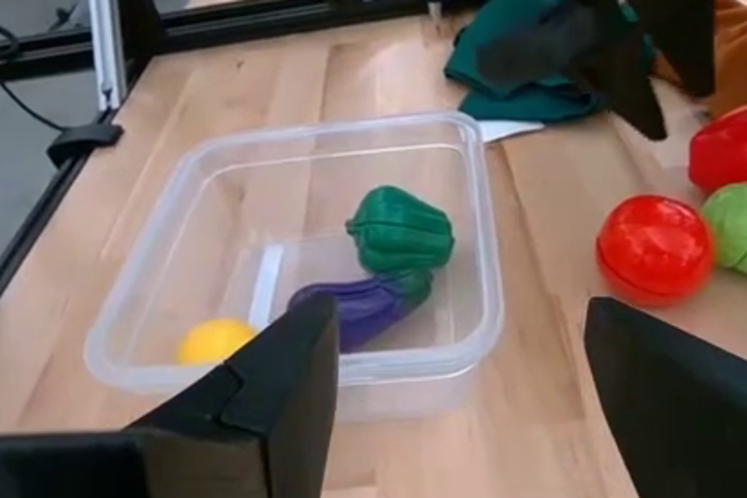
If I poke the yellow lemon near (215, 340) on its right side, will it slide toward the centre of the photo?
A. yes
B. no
B
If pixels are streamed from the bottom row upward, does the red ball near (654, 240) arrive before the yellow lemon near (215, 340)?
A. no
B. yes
A
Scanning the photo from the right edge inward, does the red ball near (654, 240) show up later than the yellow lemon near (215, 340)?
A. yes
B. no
B
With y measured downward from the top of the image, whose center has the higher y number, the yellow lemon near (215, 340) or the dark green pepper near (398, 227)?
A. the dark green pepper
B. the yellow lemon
B
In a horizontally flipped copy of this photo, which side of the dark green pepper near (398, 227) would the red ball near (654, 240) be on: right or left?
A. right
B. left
B
